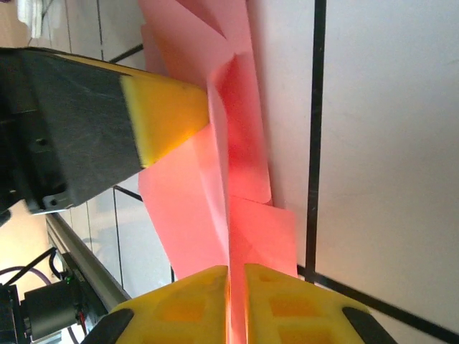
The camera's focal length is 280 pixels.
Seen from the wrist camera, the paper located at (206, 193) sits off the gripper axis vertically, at 0.004 m up.
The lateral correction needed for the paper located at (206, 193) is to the left.
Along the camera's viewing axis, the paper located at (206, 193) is 0.135 m out.
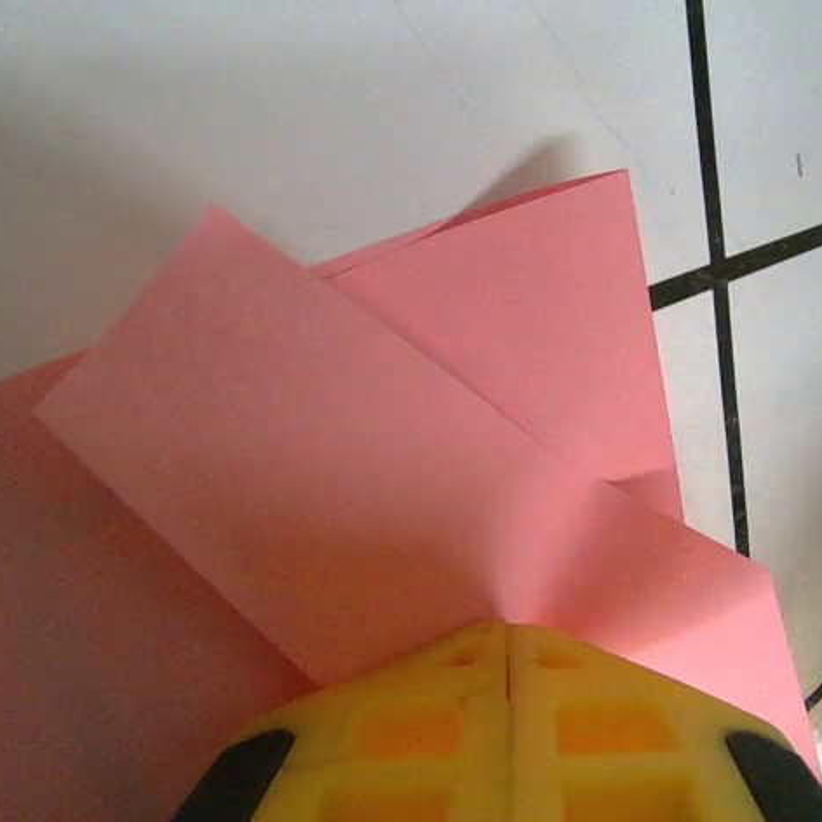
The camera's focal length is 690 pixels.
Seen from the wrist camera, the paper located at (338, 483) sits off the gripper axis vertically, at 0.033 m up.
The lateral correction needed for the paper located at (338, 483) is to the left.
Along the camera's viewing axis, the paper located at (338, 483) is 0.072 m out.
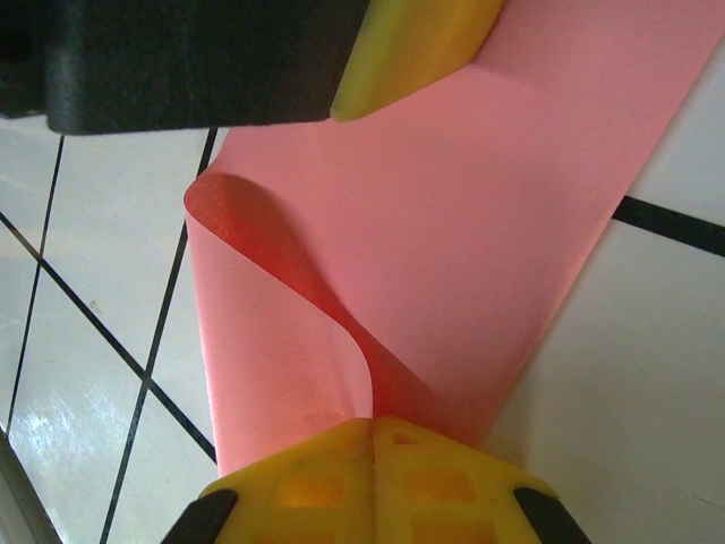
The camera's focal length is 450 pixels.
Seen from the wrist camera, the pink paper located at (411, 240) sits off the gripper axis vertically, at 0.038 m up.
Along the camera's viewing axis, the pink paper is 0.091 m out.
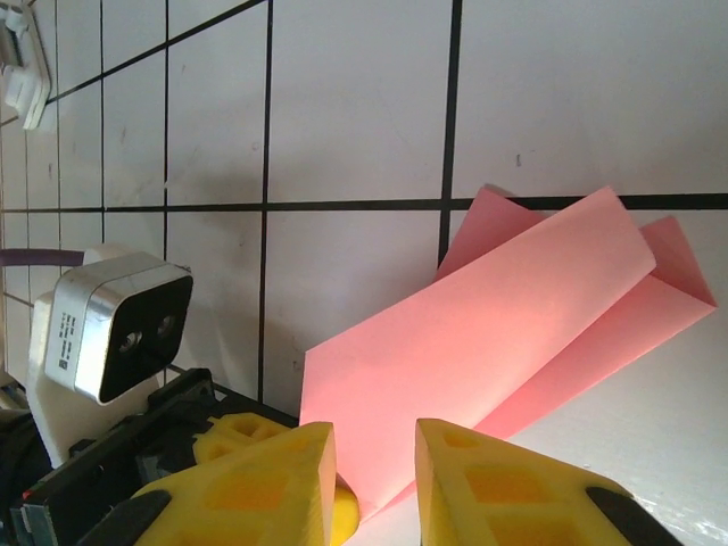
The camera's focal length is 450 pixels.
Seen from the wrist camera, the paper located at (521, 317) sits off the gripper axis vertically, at 0.007 m up.
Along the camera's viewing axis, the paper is 0.123 m out.
